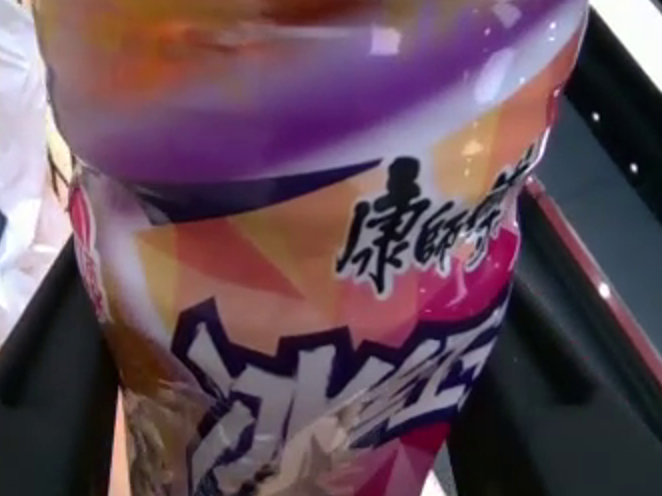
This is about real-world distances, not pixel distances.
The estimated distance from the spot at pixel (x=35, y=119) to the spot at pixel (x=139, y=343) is 34.2 centimetres.
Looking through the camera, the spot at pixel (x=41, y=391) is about 7.8 centimetres away.
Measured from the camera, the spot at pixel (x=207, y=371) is 7.7 centimetres away.
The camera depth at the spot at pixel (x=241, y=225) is 6.6 centimetres.
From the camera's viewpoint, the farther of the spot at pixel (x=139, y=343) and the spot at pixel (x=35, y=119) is the spot at pixel (x=35, y=119).
